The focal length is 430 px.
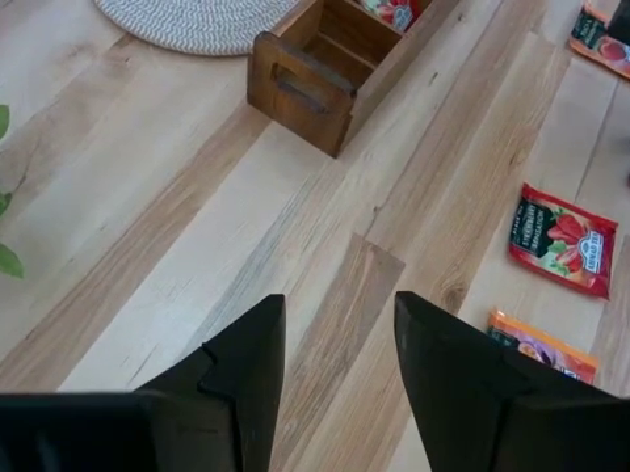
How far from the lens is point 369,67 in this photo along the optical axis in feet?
1.076

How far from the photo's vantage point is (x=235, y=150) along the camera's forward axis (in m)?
0.292

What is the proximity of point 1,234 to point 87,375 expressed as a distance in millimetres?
101

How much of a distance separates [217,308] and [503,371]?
8.12 inches

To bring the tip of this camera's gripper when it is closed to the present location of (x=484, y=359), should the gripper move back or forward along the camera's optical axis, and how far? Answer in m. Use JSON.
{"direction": "back", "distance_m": 0.040}

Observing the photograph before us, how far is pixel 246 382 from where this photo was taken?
6.4 centimetres

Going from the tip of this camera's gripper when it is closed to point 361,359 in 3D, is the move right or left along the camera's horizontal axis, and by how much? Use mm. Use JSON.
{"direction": "right", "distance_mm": 20}

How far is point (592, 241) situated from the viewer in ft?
1.003

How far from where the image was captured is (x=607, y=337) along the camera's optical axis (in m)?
0.284

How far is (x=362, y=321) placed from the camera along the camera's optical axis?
26.3 cm

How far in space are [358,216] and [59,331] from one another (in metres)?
0.193

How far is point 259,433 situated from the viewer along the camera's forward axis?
75mm

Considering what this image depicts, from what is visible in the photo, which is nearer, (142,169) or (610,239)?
(142,169)

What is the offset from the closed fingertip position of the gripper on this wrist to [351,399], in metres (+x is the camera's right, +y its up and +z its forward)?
(0.013, -0.074, 0.135)

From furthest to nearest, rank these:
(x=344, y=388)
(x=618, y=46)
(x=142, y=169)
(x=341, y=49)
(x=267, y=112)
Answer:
(x=618, y=46)
(x=341, y=49)
(x=267, y=112)
(x=142, y=169)
(x=344, y=388)

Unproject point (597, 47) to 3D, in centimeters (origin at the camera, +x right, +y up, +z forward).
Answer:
(25.1, 16.8, 38.3)

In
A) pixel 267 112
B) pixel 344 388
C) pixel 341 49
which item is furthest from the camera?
pixel 341 49

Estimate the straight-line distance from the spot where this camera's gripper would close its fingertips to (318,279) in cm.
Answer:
15.9

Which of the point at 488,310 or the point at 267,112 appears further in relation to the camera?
the point at 267,112

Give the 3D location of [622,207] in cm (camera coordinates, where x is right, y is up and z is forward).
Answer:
(23.3, 2.1, 32.6)

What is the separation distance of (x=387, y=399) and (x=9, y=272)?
0.214 metres

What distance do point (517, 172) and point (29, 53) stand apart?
36.5 centimetres

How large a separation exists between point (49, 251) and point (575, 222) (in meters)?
0.353

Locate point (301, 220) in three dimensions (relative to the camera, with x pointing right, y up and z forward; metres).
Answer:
(-0.009, 0.010, 0.281)

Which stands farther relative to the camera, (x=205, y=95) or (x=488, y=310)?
(x=205, y=95)

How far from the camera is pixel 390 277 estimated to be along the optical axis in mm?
276

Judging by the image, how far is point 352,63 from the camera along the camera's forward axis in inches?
12.85
